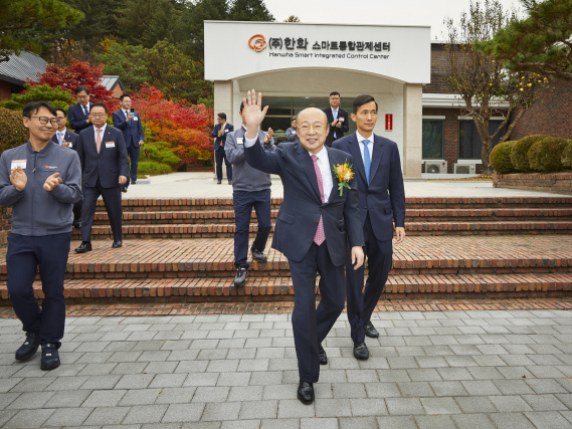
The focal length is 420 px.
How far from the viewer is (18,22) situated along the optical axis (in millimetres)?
7376

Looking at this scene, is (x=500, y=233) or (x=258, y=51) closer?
(x=500, y=233)

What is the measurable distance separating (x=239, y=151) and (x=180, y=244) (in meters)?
2.49

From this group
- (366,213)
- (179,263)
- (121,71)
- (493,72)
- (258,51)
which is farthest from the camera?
(121,71)

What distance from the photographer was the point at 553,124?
20.5 metres

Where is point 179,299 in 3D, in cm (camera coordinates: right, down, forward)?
(-130, 104, 510)

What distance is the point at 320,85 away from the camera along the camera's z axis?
18741mm

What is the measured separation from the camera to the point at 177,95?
32.2 metres

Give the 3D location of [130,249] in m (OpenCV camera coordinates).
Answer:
(-2.33, 0.53, 6.27)

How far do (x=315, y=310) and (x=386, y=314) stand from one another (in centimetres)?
182

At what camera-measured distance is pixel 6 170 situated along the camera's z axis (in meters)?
3.49

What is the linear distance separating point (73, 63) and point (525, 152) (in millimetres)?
17973

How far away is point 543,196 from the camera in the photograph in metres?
8.60

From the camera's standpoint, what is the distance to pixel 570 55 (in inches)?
281

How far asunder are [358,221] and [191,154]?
22317 millimetres

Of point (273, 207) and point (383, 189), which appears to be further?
point (273, 207)

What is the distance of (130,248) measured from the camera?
6342mm

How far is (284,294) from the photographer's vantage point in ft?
16.8

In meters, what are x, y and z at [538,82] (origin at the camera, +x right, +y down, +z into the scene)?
(11.52, -6.01, 19.04)

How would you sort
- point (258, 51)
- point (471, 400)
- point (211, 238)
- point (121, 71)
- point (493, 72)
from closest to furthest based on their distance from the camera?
point (471, 400) → point (211, 238) → point (258, 51) → point (493, 72) → point (121, 71)

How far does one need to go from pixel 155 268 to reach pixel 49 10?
5143 millimetres

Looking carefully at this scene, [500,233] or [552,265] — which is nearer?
[552,265]

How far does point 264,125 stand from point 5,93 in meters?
14.2
